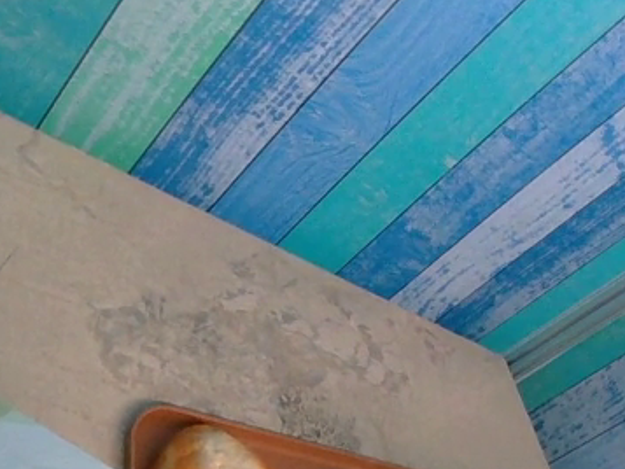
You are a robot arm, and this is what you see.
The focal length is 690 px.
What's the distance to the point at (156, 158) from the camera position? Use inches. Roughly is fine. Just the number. 26
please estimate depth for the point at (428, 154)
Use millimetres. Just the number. 733
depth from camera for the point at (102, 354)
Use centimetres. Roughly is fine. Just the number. 49
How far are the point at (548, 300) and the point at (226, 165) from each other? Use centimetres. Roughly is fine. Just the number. 52
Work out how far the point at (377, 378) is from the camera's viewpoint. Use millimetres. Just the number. 717
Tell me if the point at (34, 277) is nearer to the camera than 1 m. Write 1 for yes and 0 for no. 1
